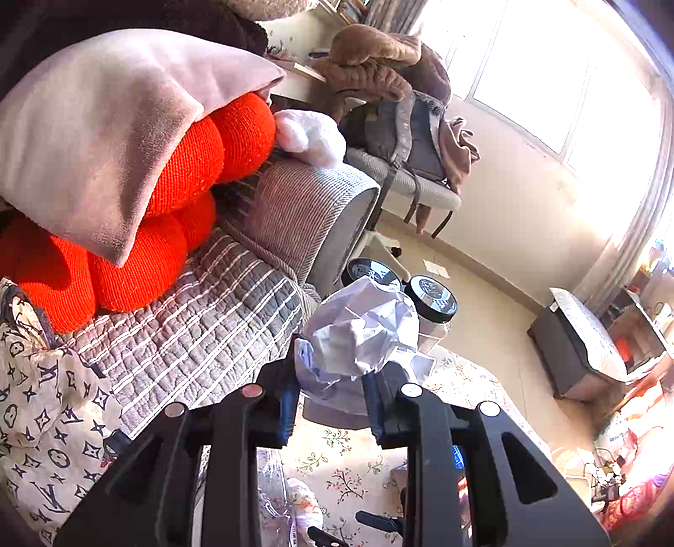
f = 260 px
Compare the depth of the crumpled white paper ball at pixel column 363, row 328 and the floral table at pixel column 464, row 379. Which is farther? the floral table
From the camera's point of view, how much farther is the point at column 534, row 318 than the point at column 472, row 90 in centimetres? 38.1 centimeters
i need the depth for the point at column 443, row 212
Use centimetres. 161.8 centimeters
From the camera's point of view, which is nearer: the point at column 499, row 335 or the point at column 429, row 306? the point at column 429, row 306
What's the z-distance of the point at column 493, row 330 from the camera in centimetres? 117.3 centimeters
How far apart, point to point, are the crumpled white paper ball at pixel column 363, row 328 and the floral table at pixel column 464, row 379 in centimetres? 49.9 centimeters
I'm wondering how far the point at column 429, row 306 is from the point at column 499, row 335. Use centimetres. 112.2 centimeters
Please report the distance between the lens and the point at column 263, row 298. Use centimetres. 30.6 centimeters
